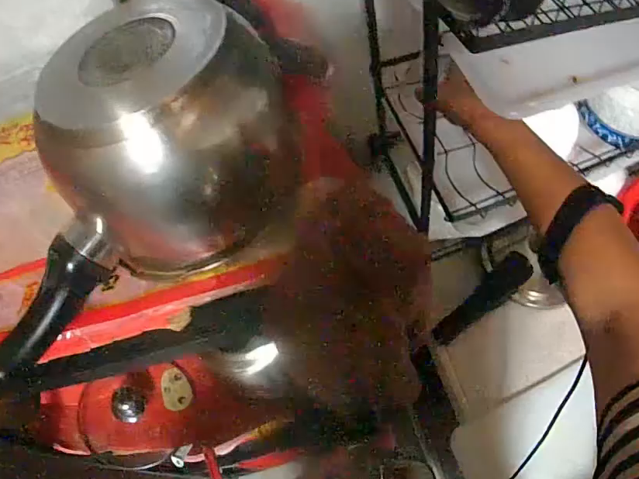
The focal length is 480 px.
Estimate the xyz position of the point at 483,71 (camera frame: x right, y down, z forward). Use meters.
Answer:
(0.127, -0.126, 0.333)

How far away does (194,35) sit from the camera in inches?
10.17

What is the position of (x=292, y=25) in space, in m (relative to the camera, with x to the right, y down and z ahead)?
(-0.033, -0.263, 0.544)

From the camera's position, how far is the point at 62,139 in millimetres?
254

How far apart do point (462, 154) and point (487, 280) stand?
0.787ft

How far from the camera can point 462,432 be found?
23.41 inches

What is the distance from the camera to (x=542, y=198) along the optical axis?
1.174 ft

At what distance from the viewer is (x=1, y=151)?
41.2 cm

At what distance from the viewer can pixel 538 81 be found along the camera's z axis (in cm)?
33.7

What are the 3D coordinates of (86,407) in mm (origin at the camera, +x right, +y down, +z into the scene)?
(-321, 245, 582)

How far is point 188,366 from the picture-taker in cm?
64.9

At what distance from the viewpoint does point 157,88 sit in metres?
0.25

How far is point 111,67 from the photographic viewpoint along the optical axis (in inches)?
10.08
